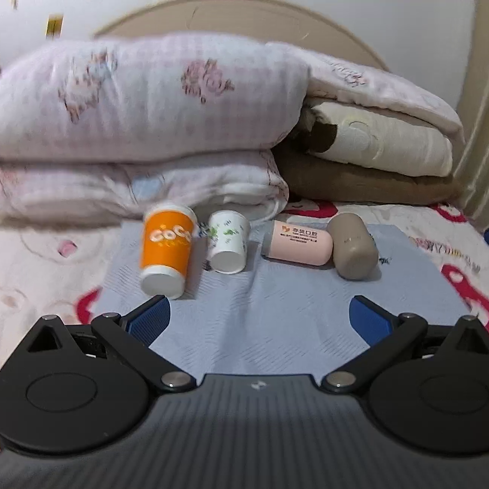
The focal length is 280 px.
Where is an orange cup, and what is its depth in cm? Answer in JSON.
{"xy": [167, 251], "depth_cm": 35.8}
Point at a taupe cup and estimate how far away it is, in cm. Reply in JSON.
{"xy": [354, 246], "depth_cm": 41.4}
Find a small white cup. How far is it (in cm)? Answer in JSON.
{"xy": [228, 242], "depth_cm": 40.2}
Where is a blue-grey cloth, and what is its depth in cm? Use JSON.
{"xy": [253, 320], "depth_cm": 36.0}
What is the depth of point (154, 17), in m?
0.677
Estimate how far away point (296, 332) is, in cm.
35.2
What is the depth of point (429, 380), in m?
0.053
